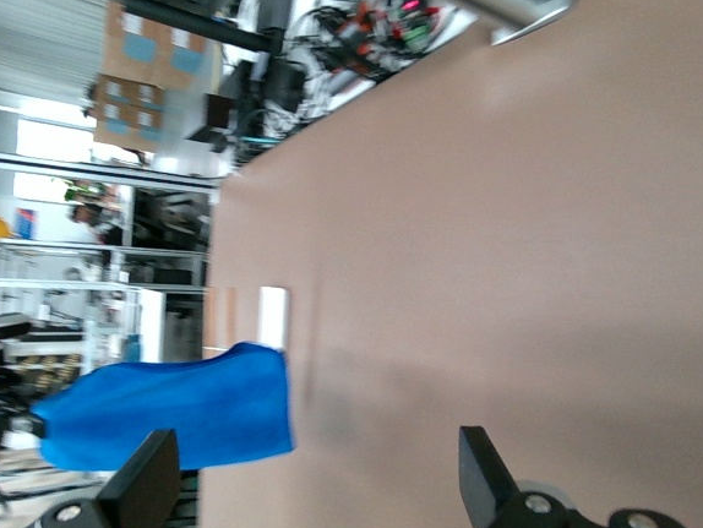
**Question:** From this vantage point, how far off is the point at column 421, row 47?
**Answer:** 0.616 m.

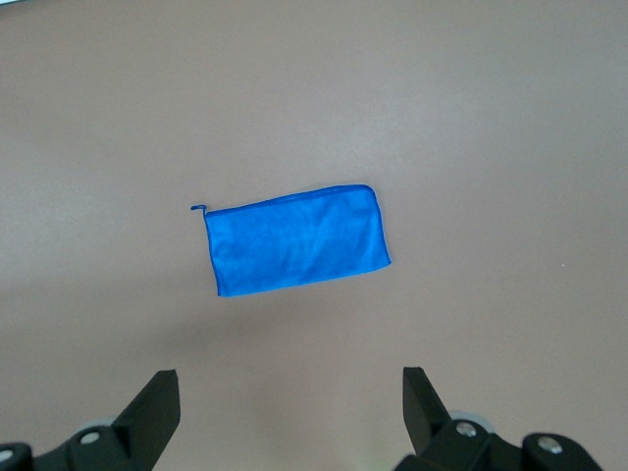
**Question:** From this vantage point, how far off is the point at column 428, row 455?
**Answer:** 0.094 m.

